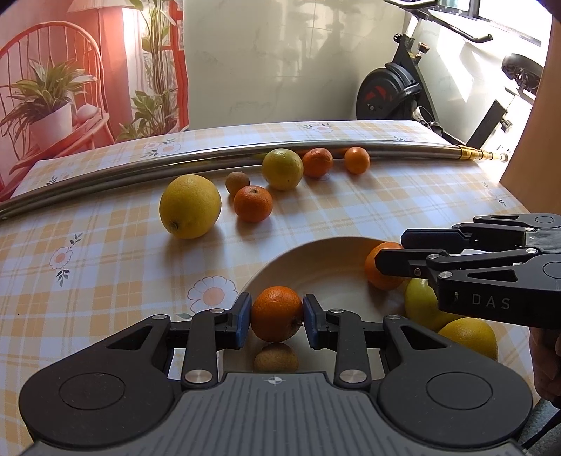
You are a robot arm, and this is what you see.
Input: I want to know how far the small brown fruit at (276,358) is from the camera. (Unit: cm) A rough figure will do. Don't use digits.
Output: Thirteen centimetres
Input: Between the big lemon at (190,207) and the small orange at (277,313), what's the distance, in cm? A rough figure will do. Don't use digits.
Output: Twelve centimetres
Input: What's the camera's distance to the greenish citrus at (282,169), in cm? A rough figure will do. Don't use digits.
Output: Twenty-seven centimetres
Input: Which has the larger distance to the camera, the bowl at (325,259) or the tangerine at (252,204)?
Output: The tangerine
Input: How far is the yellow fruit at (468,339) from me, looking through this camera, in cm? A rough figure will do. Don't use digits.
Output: Twelve centimetres
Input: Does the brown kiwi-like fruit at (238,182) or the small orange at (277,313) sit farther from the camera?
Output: The brown kiwi-like fruit
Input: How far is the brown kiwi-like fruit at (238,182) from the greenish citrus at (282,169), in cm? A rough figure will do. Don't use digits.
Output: Five centimetres
